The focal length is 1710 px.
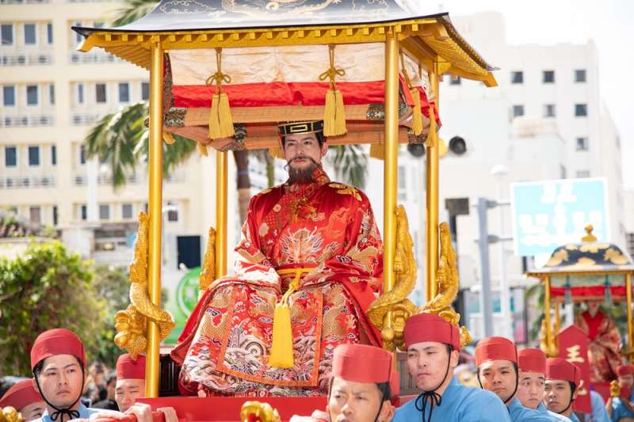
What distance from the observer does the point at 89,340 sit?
34.5 m

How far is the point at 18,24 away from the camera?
71.2 m

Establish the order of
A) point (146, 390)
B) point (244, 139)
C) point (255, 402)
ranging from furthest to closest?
point (244, 139) → point (146, 390) → point (255, 402)

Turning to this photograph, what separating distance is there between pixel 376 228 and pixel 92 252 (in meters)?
52.6

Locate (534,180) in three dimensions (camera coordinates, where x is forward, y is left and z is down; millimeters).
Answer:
(79669, -10126, -1439)

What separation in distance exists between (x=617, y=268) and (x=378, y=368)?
18.1 meters

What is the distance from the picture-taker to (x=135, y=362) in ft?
35.4

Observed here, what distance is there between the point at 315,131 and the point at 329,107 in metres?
0.92

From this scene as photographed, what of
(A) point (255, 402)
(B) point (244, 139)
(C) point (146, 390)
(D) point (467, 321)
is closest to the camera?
(A) point (255, 402)

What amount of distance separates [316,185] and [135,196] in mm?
58570

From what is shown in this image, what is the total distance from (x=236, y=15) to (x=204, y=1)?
0.34m

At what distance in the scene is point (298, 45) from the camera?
35.4 feet

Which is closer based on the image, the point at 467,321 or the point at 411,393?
the point at 411,393

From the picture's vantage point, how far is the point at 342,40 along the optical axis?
10.4 meters

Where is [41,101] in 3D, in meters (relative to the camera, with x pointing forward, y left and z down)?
(70.37, 11.32, -4.50)

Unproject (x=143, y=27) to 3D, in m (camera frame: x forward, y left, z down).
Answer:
(10.48, 1.06, -1.13)

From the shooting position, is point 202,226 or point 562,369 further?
point 202,226

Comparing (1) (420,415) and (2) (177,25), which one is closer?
(1) (420,415)

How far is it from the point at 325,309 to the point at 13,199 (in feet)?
202

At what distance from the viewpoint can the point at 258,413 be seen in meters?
7.19

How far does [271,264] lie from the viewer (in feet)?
36.8

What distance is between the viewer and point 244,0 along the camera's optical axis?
10820 mm

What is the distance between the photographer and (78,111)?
70.1 metres
